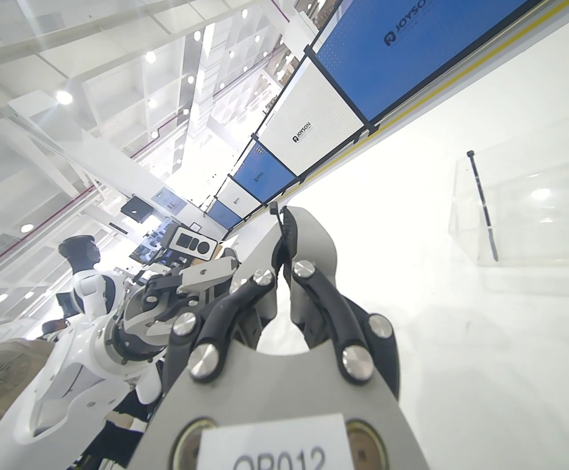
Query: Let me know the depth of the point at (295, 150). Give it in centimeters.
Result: 289.1 cm
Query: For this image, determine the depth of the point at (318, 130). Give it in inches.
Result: 99.8 in
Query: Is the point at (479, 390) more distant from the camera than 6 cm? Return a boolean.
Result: true
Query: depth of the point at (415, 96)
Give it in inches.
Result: 75.2 in
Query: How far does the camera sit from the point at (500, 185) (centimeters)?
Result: 18.5 cm
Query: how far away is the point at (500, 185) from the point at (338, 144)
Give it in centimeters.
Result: 262.2 cm
